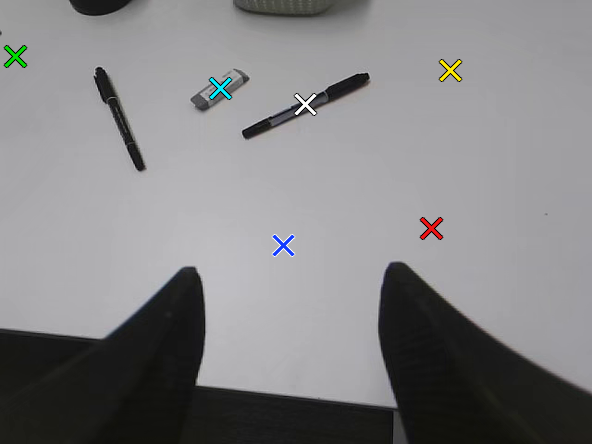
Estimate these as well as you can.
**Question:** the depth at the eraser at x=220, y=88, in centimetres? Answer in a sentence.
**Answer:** The eraser at x=220, y=88 sits 44.4 cm from the camera.

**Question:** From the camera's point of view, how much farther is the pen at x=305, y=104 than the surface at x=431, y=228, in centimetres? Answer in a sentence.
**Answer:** The pen at x=305, y=104 is more remote from the camera than the surface at x=431, y=228 by 6.6 cm.

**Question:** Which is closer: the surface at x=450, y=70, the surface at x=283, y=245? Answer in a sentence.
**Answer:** When the surface at x=450, y=70 and the surface at x=283, y=245 are compared by distance to the camera, the closer is the surface at x=283, y=245.

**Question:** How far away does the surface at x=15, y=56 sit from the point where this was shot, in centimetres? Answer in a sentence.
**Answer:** The surface at x=15, y=56 sits 49.7 cm from the camera.

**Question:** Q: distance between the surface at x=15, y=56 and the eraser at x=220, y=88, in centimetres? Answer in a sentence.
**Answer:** The 3D distance between the surface at x=15, y=56 and the eraser at x=220, y=88 comes to 24.2 cm.

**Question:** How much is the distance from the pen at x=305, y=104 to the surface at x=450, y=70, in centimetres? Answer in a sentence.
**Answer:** Measured point to point, the pen at x=305, y=104 and the surface at x=450, y=70 are 14.9 cm apart.

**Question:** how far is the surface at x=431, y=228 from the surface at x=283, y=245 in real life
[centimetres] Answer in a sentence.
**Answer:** Measured point to point, the surface at x=283, y=245 and the surface at x=431, y=228 are 12.0 cm apart.

